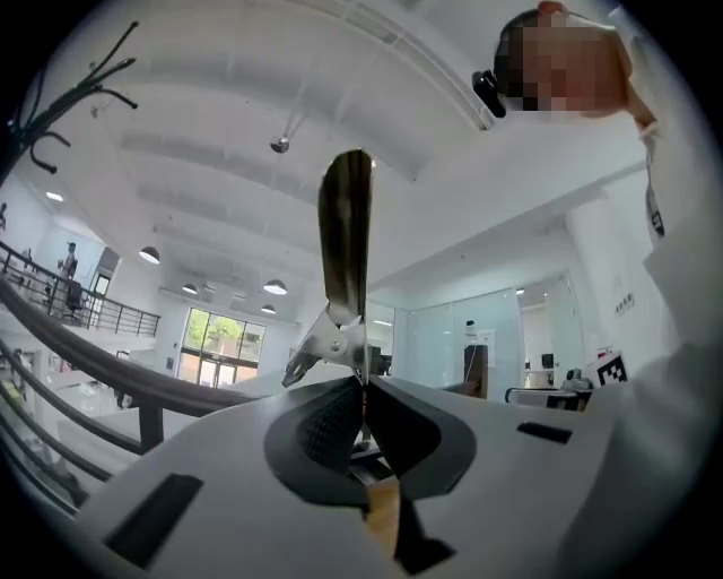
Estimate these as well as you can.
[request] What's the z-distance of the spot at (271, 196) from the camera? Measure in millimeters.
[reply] 2798 mm
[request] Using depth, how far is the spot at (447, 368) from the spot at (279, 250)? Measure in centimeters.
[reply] 504.8 cm
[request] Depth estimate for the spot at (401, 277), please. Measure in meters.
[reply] 2.244 m
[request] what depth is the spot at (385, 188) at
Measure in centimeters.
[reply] 249.5 cm
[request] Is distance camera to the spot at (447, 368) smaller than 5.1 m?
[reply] Yes
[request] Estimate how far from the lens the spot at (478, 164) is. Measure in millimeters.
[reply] 1325 mm
